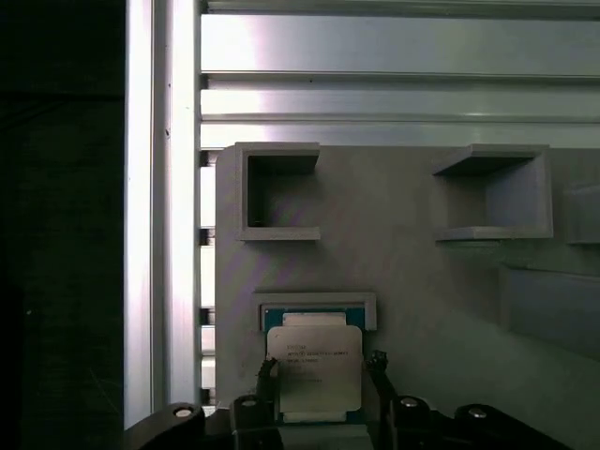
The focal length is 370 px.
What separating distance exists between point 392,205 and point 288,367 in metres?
0.092

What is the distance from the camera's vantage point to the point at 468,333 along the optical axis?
18.4 centimetres

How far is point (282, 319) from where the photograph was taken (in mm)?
167

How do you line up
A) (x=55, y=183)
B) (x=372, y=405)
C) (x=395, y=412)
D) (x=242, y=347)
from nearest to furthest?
(x=395, y=412) → (x=372, y=405) → (x=242, y=347) → (x=55, y=183)

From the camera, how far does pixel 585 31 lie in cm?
19.9

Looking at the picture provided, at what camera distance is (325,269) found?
0.600 ft

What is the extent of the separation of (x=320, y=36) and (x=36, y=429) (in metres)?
1.233

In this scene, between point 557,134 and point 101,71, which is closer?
point 557,134

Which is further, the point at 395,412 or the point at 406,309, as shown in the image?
the point at 406,309

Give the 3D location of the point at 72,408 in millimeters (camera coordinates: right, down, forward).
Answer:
(-604, 476, 980)

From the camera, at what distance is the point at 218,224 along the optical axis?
183 mm

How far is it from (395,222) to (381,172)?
26 mm

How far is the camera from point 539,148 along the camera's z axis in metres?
0.148

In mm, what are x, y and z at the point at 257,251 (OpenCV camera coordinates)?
(-20, 11, 182)

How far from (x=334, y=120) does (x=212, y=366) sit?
0.140 m

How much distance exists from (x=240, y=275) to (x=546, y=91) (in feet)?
0.620

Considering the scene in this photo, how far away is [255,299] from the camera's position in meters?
0.170

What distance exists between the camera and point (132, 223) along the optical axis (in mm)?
186

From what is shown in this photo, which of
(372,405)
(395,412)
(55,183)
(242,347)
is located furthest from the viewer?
(55,183)

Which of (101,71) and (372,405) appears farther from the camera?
(101,71)

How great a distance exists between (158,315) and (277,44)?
152mm

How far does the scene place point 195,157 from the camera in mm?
189

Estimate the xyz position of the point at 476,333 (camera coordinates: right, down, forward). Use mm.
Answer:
(89, 51, 184)
